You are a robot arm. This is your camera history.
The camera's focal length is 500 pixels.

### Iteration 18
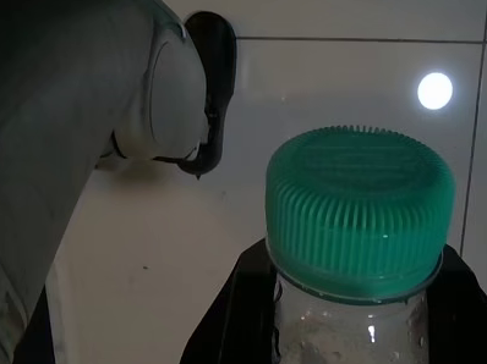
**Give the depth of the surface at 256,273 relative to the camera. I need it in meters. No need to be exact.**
Approx. 0.08 metres

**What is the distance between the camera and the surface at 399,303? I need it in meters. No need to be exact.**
Approx. 0.07 metres

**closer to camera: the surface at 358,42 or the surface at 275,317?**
The surface at 275,317


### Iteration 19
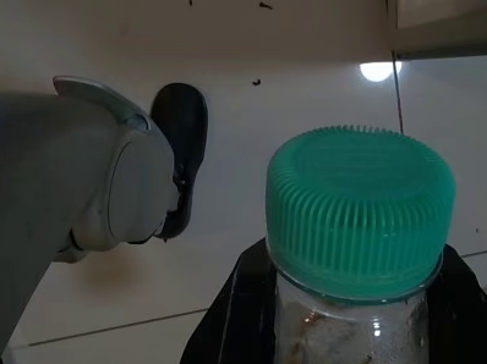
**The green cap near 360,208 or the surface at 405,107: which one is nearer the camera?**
The green cap near 360,208

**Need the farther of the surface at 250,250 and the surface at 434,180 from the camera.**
The surface at 250,250

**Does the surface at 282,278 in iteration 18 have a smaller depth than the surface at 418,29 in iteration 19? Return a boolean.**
True


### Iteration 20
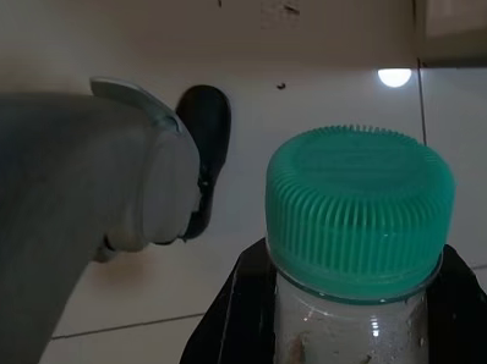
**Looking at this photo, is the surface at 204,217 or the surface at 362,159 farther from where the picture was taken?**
The surface at 204,217

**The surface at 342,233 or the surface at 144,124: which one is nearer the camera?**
The surface at 342,233


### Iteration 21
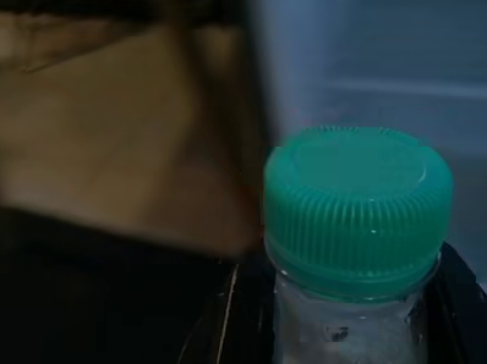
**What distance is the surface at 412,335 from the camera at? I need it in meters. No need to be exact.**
Approx. 0.08 metres


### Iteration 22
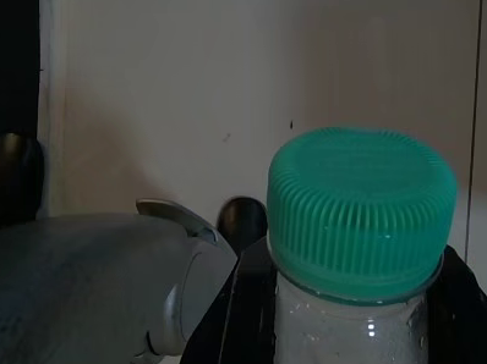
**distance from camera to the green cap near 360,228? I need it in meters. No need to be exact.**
Approx. 0.06 metres

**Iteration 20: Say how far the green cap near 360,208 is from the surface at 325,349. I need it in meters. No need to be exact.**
Approx. 0.03 metres

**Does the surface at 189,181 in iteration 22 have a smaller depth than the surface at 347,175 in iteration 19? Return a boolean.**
False

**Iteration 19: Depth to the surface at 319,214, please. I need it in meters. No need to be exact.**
Approx. 0.07 metres

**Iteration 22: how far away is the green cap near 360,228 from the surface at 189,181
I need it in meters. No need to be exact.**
Approx. 0.62 metres

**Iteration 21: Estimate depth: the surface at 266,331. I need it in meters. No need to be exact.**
Approx. 0.08 metres

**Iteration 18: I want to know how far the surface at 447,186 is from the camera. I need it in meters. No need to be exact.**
Approx. 0.07 metres

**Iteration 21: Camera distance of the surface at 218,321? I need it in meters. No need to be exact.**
Approx. 0.08 metres

